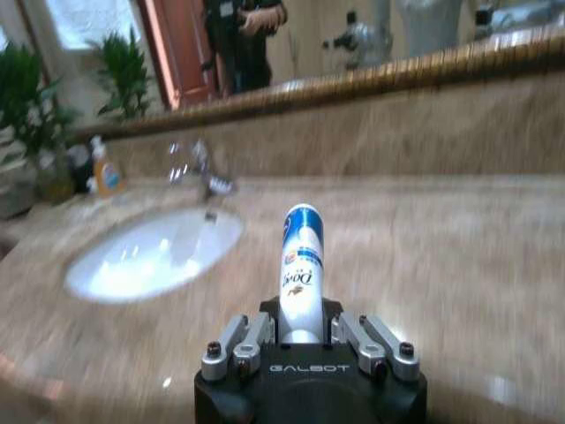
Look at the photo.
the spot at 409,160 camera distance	0.584 m
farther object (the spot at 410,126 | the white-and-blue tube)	The spot at 410,126
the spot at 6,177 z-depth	1.033 m
